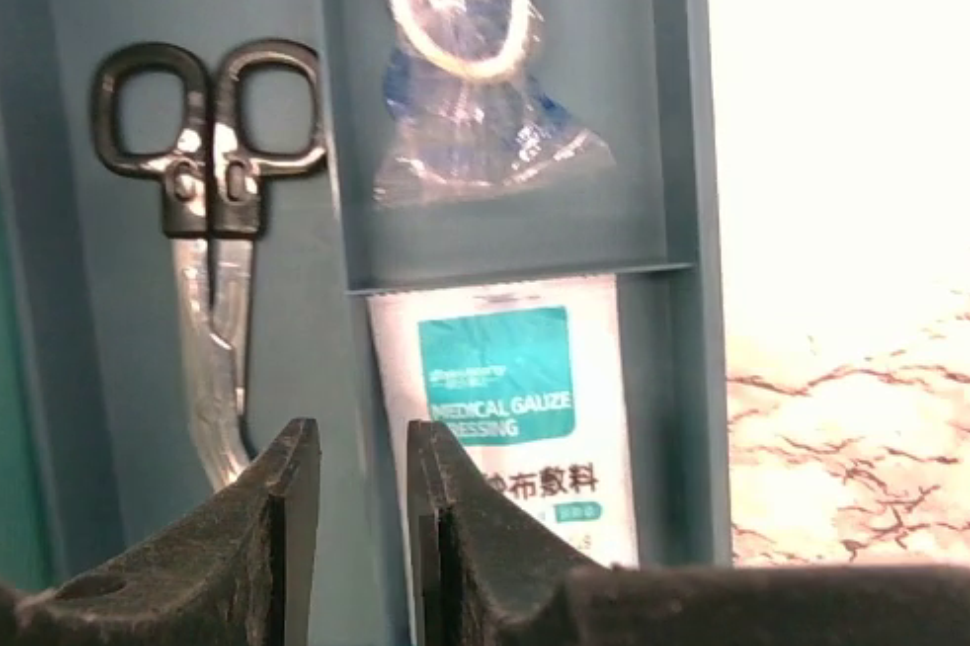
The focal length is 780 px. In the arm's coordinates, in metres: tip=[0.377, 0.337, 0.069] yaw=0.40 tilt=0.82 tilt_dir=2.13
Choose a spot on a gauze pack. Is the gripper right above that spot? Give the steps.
Gauze pack: at (524, 425)
Going straight down, the gripper lands at: (396, 400)
Gap right in the picture ≈ 0.031 m
Gap up in the picture ≈ -0.006 m
Picture right, in the arm's axes = (cos(yaw), sin(yaw)) = (cos(0.40), sin(0.40)) = (0.921, 0.389)
Picture up, in the arm's axes = (-sin(yaw), cos(yaw)) = (-0.389, 0.921)
Move = gap right × picture right + gap up × picture up = 0.031 × (0.921, 0.389) + (-0.006) × (-0.389, 0.921) = (0.031, 0.007) m
New position = tip + move = (0.377, 0.337) + (0.031, 0.007) = (0.408, 0.344) m
Length of the move = √(0.031² + 0.007²) = 0.032 m
Lined up (within 0.02 m)? 0.032 ≥ 0.02, so no
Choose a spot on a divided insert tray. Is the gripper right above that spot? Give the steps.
Divided insert tray: at (89, 415)
Going straight down, the gripper lands at: (396, 400)
Gap right in the picture ≈ -0.079 m
Gap up in the picture ≈ -0.006 m
Picture right, in the arm's axes = (cos(yaw), sin(yaw)) = (cos(0.40), sin(0.40)) = (0.921, 0.389)
Picture up, in the arm's axes = (-sin(yaw), cos(yaw)) = (-0.389, 0.921)
Move = gap right × picture right + gap up × picture up = -0.079 × (0.921, 0.389) + (-0.006) × (-0.389, 0.921) = (-0.070, -0.036) m
New position = tip + move = (0.377, 0.337) + (-0.070, -0.036) = (0.307, 0.301) m
Length of the move = √((-0.070)² + (-0.036)²) = 0.079 m
Lined up (within 0.02 m)? 0.079 ≥ 0.02, so no
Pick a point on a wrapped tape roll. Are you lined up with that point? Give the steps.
Wrapped tape roll: at (455, 20)
Going straight down, the gripper lands at: (396, 400)
Gap right in the picture ≈ 0.015 m
Gap up in the picture ≈ 0.087 m
Picture right, in the arm's axes = (cos(yaw), sin(yaw)) = (cos(0.40), sin(0.40)) = (0.921, 0.389)
Picture up, in the arm's axes = (-sin(yaw), cos(yaw)) = (-0.389, 0.921)
Move = gap right × picture right + gap up × picture up = 0.015 × (0.921, 0.389) + 0.087 × (-0.389, 0.921) = (-0.020, 0.086) m
New position = tip + move = (0.377, 0.337) + (-0.020, 0.086) = (0.357, 0.423) m
Length of the move = √((-0.020)² + 0.086²) = 0.088 m
Lined up (within 0.02 m)? 0.088 ≥ 0.02, so no
